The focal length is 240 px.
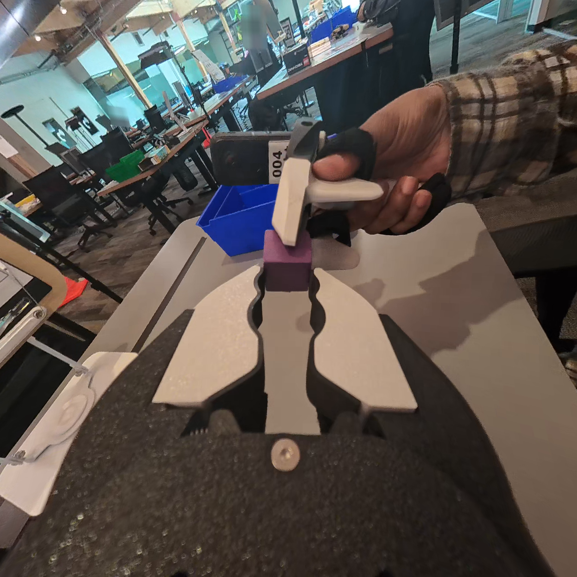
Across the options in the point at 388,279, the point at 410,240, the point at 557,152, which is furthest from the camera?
the point at 410,240

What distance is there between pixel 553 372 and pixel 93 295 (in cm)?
332.7

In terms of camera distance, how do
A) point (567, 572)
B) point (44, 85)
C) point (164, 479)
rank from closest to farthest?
point (164, 479)
point (567, 572)
point (44, 85)

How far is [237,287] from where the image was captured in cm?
10.7

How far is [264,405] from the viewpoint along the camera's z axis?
0.963 feet

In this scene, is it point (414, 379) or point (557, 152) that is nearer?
point (414, 379)

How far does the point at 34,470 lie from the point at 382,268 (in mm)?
598

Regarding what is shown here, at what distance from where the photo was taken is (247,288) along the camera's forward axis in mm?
106

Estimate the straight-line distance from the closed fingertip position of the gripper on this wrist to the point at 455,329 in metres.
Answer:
0.229

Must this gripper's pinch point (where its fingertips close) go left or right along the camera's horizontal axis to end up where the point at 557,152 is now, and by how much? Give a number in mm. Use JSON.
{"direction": "right", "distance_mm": 215}

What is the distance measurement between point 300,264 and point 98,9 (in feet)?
26.392

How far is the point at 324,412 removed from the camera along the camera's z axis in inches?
2.97

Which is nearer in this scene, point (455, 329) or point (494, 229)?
point (455, 329)

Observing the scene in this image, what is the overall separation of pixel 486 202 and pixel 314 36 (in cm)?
186.0

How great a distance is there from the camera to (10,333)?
31.5cm

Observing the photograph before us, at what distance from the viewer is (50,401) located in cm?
45.8

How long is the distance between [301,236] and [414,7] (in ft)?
5.944

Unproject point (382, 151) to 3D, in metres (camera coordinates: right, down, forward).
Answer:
(0.066, -0.096, 0.170)

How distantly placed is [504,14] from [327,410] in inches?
217.68

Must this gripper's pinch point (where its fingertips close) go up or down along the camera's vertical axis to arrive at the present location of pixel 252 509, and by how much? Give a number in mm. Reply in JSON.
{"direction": "down", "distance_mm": 48}

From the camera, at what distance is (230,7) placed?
189.79 inches

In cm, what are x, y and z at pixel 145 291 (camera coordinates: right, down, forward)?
(-35.5, 0.8, 59.8)

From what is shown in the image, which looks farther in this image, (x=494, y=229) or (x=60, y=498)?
(x=494, y=229)

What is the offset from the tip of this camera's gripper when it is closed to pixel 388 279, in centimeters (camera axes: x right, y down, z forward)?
(14.3, -0.2, 20.0)

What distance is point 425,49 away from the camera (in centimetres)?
141.7

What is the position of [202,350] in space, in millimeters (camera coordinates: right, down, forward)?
(-27, 20, 76)

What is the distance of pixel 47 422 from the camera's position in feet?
1.360
